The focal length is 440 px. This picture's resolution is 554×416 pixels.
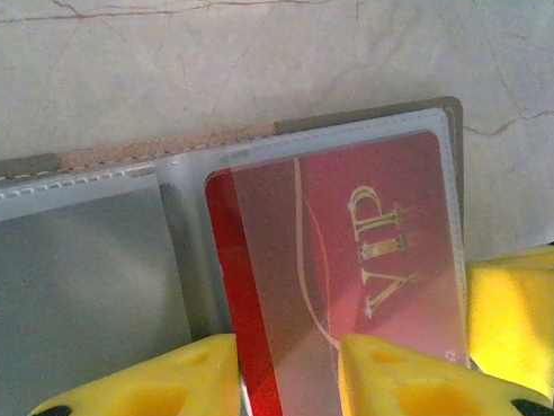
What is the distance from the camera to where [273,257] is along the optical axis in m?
0.092

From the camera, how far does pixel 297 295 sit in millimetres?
95

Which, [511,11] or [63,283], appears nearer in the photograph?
[63,283]

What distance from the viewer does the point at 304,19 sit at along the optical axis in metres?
0.105

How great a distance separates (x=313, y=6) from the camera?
0.106 metres

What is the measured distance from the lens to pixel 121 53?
0.087 metres

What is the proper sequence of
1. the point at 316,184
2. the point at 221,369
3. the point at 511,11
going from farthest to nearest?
the point at 511,11 → the point at 316,184 → the point at 221,369

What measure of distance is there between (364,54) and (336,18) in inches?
0.47

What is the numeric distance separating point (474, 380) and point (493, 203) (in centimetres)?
8.6

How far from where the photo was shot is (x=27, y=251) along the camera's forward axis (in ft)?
0.253

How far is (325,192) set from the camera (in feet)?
0.321

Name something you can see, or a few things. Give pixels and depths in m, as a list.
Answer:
- red card (382, 224): 0.105 m

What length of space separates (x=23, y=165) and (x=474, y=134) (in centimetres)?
12.1

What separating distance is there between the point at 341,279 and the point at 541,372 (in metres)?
0.046

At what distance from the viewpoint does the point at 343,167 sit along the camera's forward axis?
10.0 centimetres

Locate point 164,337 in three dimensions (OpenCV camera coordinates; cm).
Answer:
(-2.2, 2.5, 8.8)

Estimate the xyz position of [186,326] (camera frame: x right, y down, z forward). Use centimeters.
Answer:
(-1.8, 2.4, 9.0)

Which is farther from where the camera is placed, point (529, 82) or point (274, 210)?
point (529, 82)
